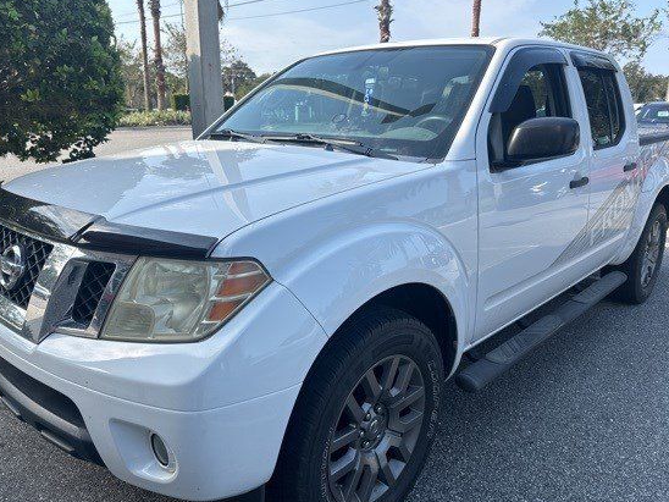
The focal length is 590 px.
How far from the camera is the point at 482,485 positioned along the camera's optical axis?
2.61m

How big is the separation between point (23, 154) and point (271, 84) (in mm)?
3057

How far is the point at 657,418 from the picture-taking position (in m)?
3.22

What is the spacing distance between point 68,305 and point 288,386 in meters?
0.74

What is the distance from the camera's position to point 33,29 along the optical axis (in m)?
4.74

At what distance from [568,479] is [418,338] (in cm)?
109

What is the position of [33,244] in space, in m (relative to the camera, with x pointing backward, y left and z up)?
(-2.06, 1.05, 0.02)

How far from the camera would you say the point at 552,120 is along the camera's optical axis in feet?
8.55

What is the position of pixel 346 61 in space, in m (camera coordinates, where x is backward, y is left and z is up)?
(-3.47, -0.07, 1.11)

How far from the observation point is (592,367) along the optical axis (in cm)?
384

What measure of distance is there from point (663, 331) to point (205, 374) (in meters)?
4.05

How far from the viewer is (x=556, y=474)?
2695mm

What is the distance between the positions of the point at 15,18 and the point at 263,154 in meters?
3.02

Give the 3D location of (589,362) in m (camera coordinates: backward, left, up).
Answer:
(-3.92, -1.70, -0.74)

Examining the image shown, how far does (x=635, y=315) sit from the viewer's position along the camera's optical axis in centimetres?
480

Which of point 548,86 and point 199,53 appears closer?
point 548,86

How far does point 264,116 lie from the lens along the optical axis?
3.39m

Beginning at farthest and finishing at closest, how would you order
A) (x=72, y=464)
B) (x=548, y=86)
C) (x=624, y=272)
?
(x=624, y=272), (x=548, y=86), (x=72, y=464)

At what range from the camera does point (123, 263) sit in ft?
5.85

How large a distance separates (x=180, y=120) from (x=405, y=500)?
3333cm

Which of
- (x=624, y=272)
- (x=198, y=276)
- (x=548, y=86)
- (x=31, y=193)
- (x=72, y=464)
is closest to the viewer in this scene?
(x=198, y=276)

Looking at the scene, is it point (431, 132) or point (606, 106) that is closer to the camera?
point (431, 132)

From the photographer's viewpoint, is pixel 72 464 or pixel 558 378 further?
pixel 558 378
